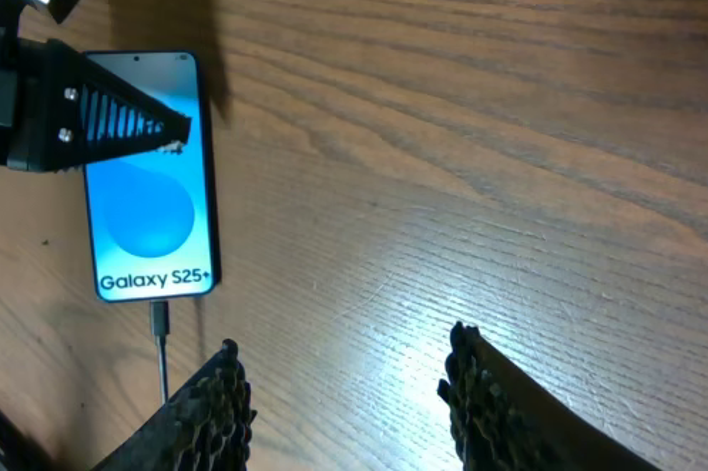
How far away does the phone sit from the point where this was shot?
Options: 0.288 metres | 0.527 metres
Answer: 0.288 metres
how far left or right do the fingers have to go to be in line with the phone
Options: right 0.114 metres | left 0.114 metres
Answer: left 0.114 metres
